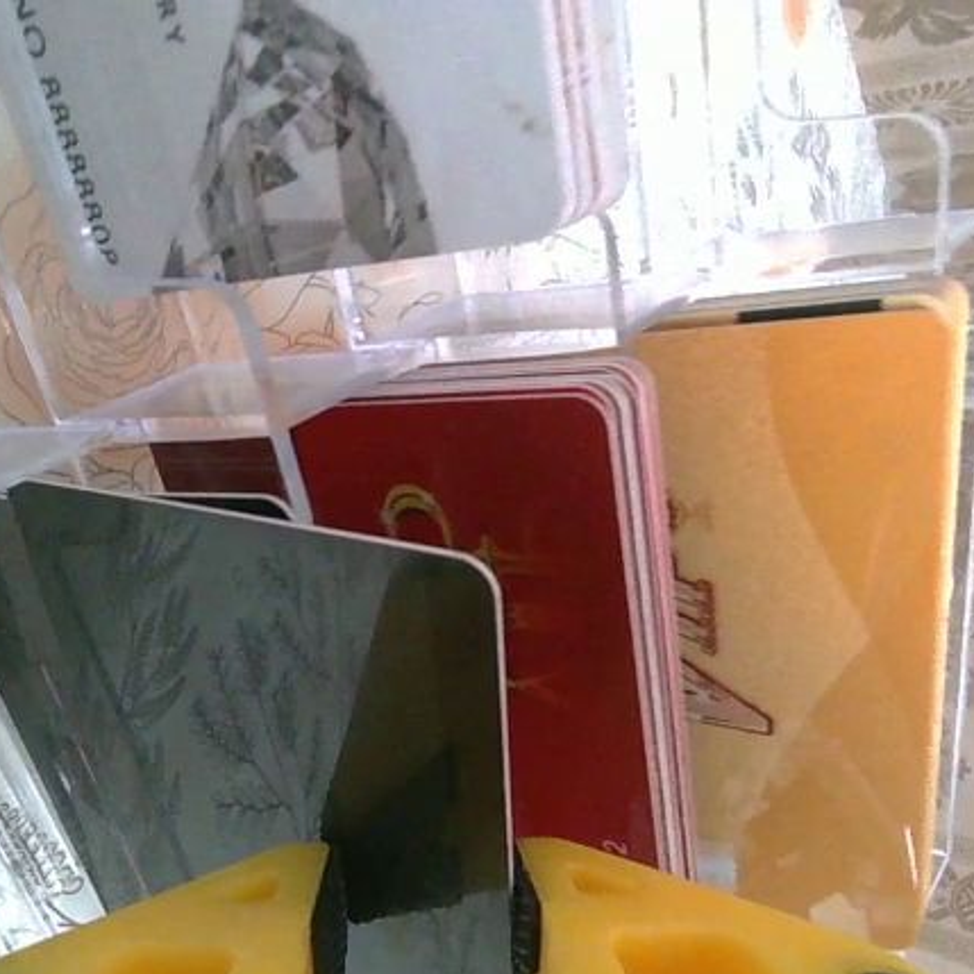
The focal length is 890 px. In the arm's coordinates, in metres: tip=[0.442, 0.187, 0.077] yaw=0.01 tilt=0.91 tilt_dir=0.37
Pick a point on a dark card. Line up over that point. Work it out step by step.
Dark card: at (250, 684)
Going straight down, the gripper lands at: (424, 882)
Offset right in the image ≈ -0.010 m
Offset up in the image ≈ 0.021 m
Image right, in the arm's axes = (cos(yaw), sin(yaw)) = (cos(0.01), sin(0.01)) = (1.000, 0.010)
Image up, in the arm's axes = (-sin(yaw), cos(yaw)) = (-0.010, 1.000)
Move = offset right × image right + offset up × image up = -0.010 × (1.000, 0.010) + 0.021 × (-0.010, 1.000) = (-0.010, 0.021) m
Target = tip + move = (0.442, 0.187) + (-0.010, 0.021) = (0.432, 0.208) m
Distance to move = √((-0.010)² + 0.021²) = 0.023 m
Lined up before the move (within 0.02 m)? 0.023 ≥ 0.02, so no
